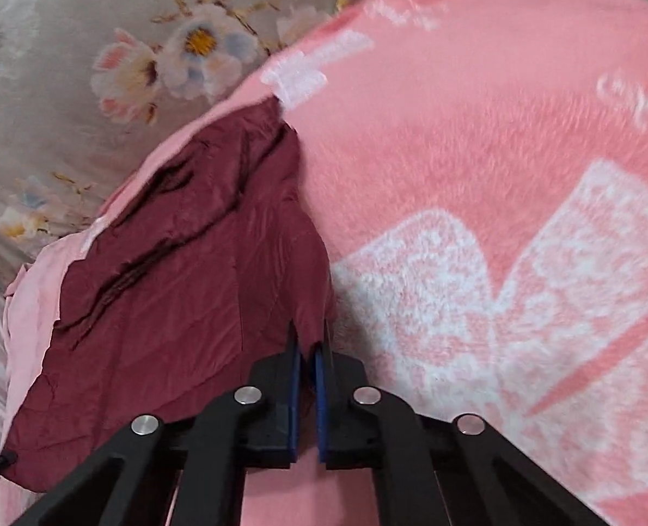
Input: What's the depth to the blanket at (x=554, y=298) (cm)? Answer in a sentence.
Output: The blanket at (x=554, y=298) has a depth from the camera of 12.0 cm.
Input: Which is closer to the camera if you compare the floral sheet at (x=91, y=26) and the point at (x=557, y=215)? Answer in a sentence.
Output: Between the floral sheet at (x=91, y=26) and the point at (x=557, y=215), the one that comes first in depth is the point at (x=557, y=215).
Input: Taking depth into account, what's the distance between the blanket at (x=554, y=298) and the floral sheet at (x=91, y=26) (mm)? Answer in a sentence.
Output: The actual distance between the blanket at (x=554, y=298) and the floral sheet at (x=91, y=26) is close to 802 mm.
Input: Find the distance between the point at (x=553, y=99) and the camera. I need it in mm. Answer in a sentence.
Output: Measured from the camera, the point at (x=553, y=99) is 180 mm away.
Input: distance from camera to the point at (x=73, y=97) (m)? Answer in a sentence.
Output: The depth of the point at (x=73, y=97) is 0.511 m.
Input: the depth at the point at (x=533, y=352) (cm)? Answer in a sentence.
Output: The camera sees the point at (x=533, y=352) at a depth of 11.4 cm.
